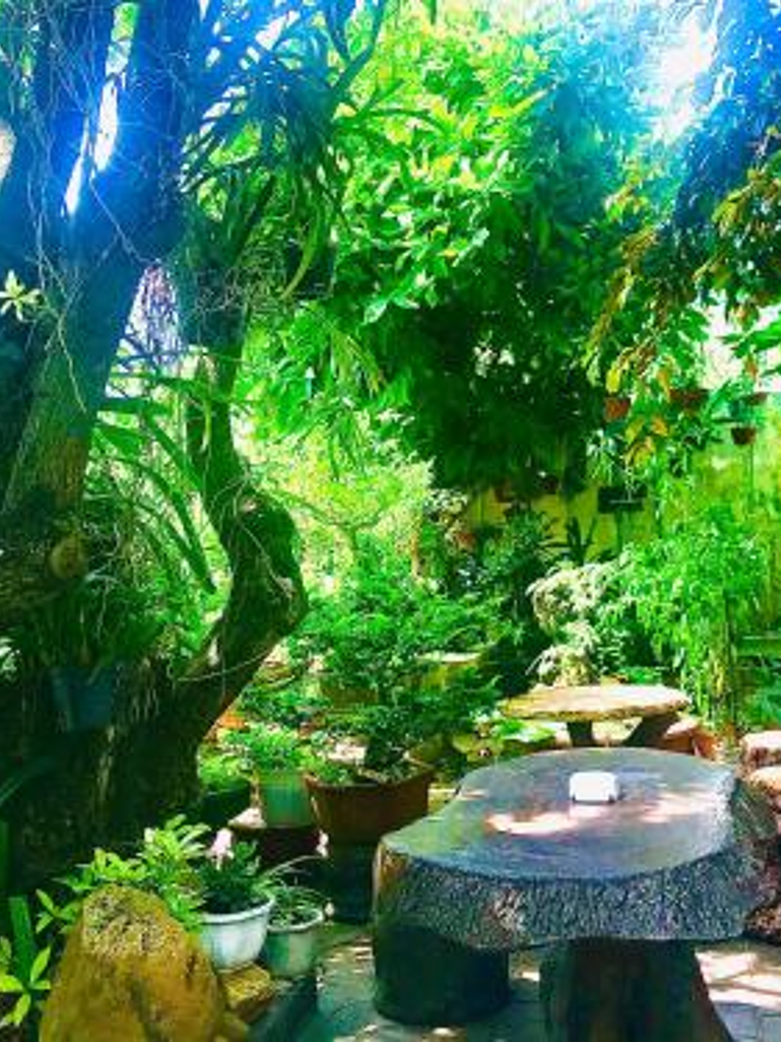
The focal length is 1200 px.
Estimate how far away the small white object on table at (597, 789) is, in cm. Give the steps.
Edges: (568, 787), (620, 787)
Actual size ≈ 12.8 cm
Apparent size = 620 - 568 = 52 px
Distance from the camera = focal length * actual size / apparent size = 1200 * 12.8 / 52 = 295.4 cm
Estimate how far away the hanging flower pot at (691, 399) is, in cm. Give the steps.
Edges: (668, 396), (709, 396)
Actual size ≈ 18.9 cm
Apparent size = 709 - 668 = 41 px
Distance from the camera = focal length * actual size / apparent size = 1200 * 18.9 / 41 = 553.2 cm
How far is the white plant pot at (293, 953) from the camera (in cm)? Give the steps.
Edges: (262, 949), (320, 949)
Actual size ≈ 16.7 cm
Apparent size = 320 - 262 = 58 px
Distance from the camera = focal length * actual size / apparent size = 1200 * 16.7 / 58 = 345.5 cm
